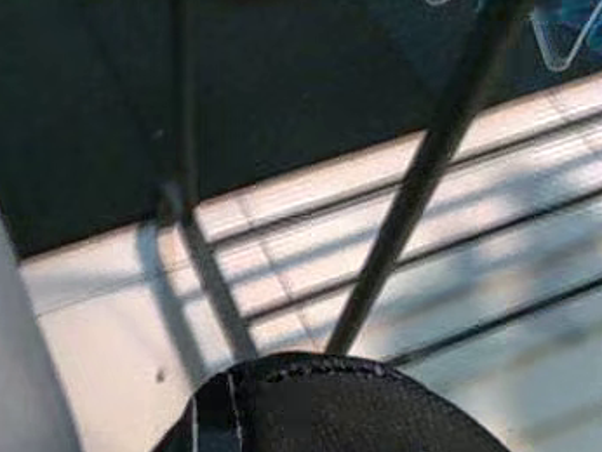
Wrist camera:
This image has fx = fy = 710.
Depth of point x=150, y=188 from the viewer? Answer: 103.0 centimeters
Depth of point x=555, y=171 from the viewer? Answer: 115.3 centimeters
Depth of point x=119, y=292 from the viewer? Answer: 92.9 centimeters
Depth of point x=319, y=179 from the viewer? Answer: 108.5 centimeters
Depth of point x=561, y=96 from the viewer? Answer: 124.3 centimeters
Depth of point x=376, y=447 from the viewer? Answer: 9.5 centimeters
